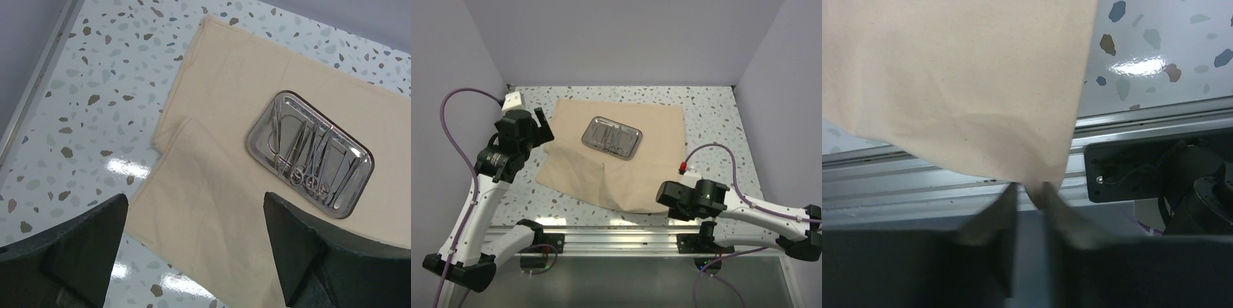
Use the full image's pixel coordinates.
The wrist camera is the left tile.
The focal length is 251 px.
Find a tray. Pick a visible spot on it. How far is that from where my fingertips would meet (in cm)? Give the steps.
Where the fingertips would meet: pixel (195, 197), depth ≈ 14.8 cm
Tray: pixel (308, 155), depth ≈ 48.6 cm
Ahead = object depth − fingertip depth = 48.6 − 14.8 = 33.8 cm
Right of the fingertips ≈ 20.1 cm
Down from the fingertips ≈ -2.7 cm
Total distance = √(ahead² + right² + down²) = √(33.8² + 20.1² + (-2.7)²) = 39.4 cm
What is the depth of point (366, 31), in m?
0.57
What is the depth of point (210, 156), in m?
0.45
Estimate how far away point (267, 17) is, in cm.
54.2
